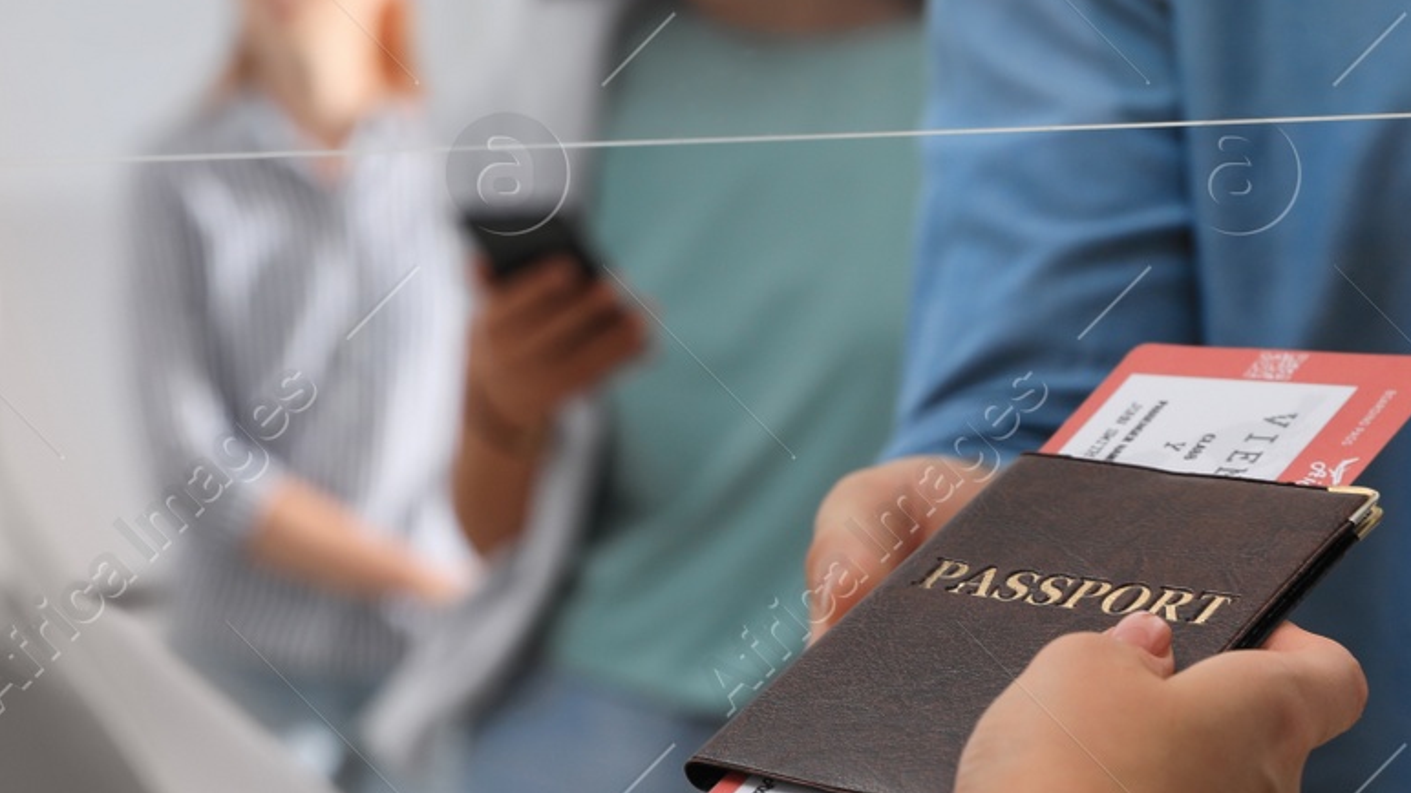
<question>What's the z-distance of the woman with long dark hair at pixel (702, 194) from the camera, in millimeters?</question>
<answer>Maybe 1967 mm.</answer>
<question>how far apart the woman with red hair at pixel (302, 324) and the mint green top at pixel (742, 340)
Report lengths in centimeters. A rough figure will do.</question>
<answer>Somewhere around 42 cm.</answer>
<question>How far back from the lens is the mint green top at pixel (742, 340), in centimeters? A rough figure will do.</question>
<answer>That's 196 cm.</answer>
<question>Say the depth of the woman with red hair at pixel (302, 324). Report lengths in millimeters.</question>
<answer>The depth is 2164 mm.</answer>
